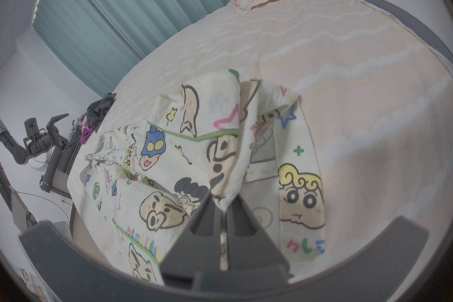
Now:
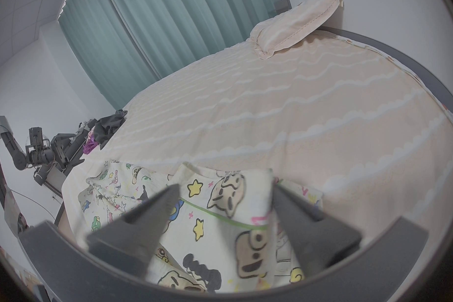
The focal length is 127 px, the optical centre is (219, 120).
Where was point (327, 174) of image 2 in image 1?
[299, 76]
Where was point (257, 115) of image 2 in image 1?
[232, 52]
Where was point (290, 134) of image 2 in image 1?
[262, 56]
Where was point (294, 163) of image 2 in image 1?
[266, 74]
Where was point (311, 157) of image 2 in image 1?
[282, 67]
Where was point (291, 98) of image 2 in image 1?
[264, 34]
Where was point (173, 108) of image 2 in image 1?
[158, 72]
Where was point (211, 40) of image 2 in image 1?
[193, 12]
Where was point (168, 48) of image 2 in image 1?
[148, 25]
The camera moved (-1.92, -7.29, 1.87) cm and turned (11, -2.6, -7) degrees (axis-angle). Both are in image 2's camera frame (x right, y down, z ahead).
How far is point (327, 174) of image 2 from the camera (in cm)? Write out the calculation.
Same point in image 1: (299, 76)
Lens distortion: too large to triangulate
Estimated depth ≈ 10.8 cm
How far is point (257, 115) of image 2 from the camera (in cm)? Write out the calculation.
Same point in image 1: (232, 52)
Lens distortion: too large to triangulate
Estimated depth ≈ 22.9 cm
